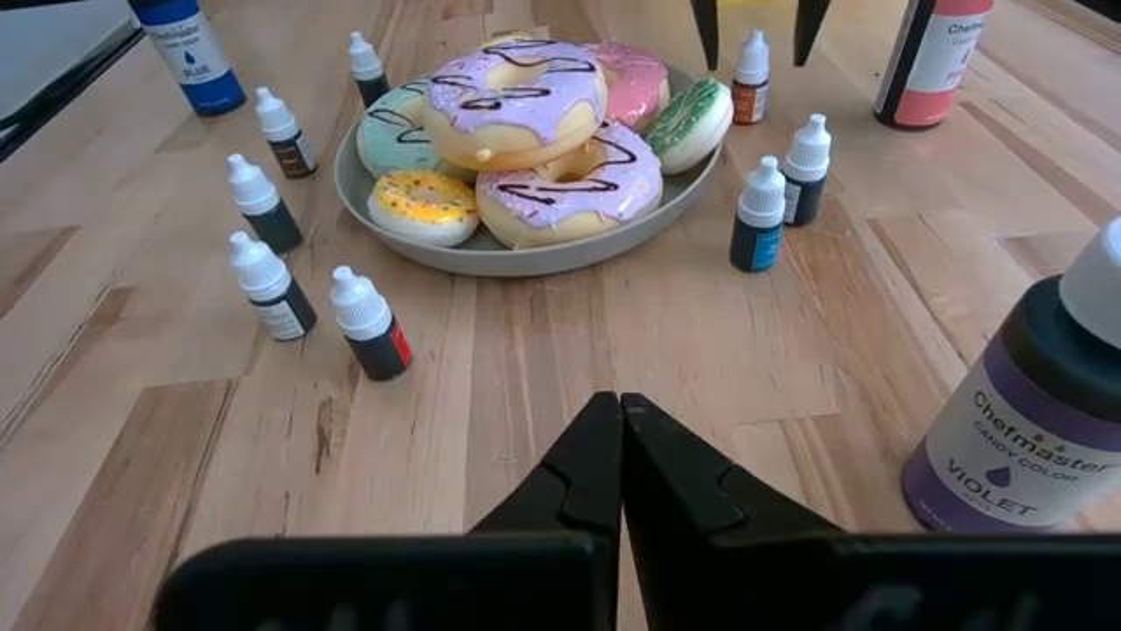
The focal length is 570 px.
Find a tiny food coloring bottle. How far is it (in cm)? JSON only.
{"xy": [274, 291], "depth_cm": 21.6}
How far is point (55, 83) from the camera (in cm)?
43.8
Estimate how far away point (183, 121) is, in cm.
38.1
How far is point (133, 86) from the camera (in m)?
0.429
